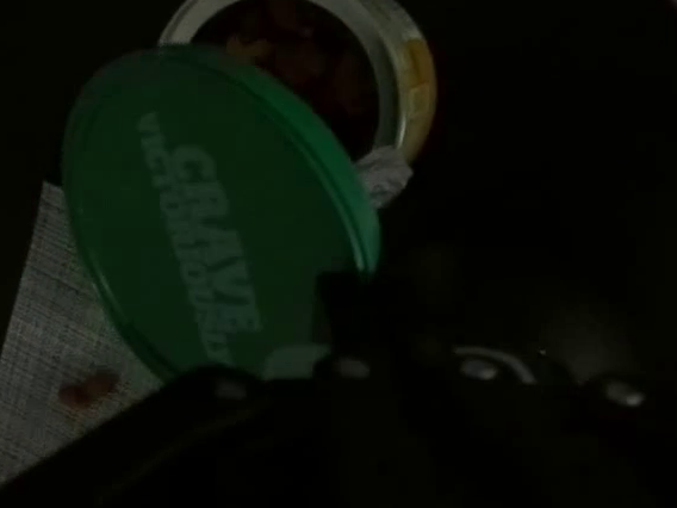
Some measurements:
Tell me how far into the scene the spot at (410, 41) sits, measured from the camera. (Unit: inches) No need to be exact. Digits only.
11
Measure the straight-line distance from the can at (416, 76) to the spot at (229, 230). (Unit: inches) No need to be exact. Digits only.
5
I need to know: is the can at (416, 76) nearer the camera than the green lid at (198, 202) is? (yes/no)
No
